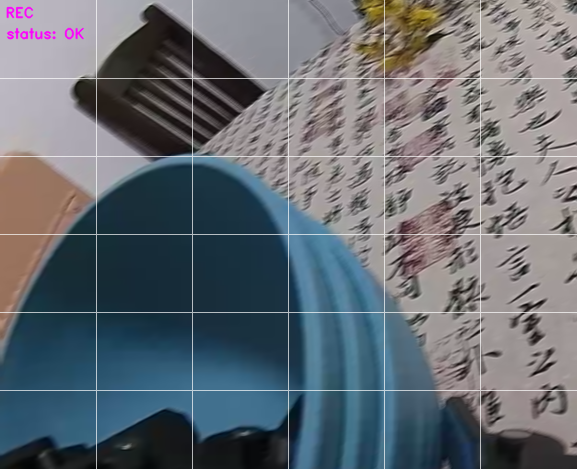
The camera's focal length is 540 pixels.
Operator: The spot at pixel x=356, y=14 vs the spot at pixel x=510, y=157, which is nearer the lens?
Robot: The spot at pixel x=510, y=157.
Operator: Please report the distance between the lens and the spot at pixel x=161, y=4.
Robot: Estimated at 52.2 inches.
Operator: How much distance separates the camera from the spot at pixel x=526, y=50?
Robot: 14.5 inches or so.
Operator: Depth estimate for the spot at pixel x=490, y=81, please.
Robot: 14.9 inches.
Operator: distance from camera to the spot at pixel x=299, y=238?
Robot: 4.2 inches.
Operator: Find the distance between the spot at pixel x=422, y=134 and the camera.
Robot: Estimated at 15.8 inches.
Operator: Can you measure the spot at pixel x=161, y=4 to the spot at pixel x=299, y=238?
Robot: Just about 55.6 inches.
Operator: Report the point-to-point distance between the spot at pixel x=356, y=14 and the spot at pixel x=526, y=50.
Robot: Best guess: 63.3 inches.
